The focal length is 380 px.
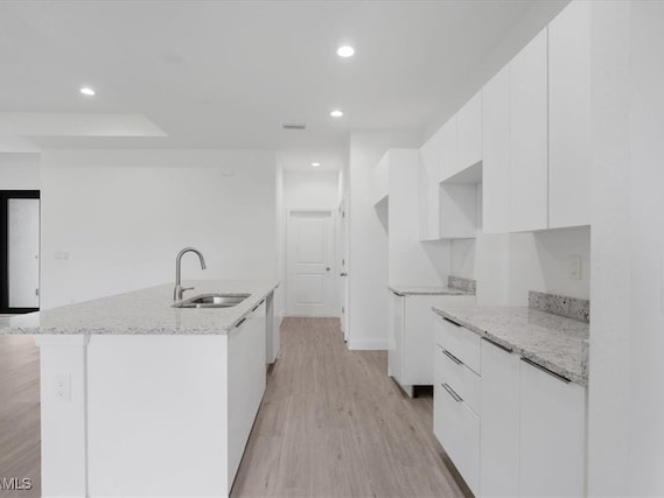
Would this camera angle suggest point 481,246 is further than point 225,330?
Yes

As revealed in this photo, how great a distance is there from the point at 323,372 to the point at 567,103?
3.03 metres

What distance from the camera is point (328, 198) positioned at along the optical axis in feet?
23.1

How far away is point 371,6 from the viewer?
236 cm

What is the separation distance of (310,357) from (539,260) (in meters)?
2.76

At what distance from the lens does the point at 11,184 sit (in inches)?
252

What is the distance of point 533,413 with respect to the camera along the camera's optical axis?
122 cm

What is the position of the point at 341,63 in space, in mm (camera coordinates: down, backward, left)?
(-1510, -3065, -74)

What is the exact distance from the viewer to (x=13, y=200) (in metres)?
6.51

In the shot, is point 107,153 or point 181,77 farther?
point 107,153

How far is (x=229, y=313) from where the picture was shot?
1.80 metres

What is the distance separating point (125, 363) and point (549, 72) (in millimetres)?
2075

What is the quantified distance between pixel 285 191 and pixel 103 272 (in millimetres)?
3256

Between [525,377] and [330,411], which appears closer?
[525,377]

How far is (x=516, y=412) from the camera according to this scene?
4.35ft

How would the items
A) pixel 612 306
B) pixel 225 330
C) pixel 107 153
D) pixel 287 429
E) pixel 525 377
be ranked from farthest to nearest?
pixel 107 153, pixel 287 429, pixel 225 330, pixel 525 377, pixel 612 306

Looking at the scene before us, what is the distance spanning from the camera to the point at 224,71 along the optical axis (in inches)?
126

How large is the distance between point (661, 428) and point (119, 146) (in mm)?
6184

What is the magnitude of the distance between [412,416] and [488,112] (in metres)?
2.07

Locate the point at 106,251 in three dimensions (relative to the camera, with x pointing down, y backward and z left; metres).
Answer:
(0.04, -5.63, 3.41)

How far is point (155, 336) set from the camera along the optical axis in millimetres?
1570

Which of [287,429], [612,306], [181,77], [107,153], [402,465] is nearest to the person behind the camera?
[612,306]

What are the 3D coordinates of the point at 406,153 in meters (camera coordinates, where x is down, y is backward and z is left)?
(-0.90, -3.55, -0.70)
